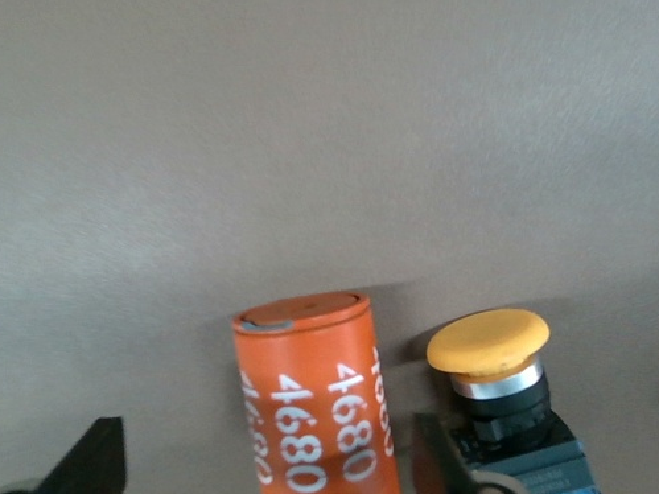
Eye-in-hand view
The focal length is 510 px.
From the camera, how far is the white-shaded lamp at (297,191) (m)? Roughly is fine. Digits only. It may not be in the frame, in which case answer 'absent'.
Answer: absent
Could you work out the distance between the spot at (31,268) and the spot at (386,266) (m)? Roughly is fine. Digits only.
Answer: 0.14
Find the distance between the spot at (454,124) and the camera. [m] Roughly is fine. Digits only.
Answer: 0.18
Find a cylinder and give the pixel. It may not be in the frame, in which case answer 'absent'.
Answer: (318,428)
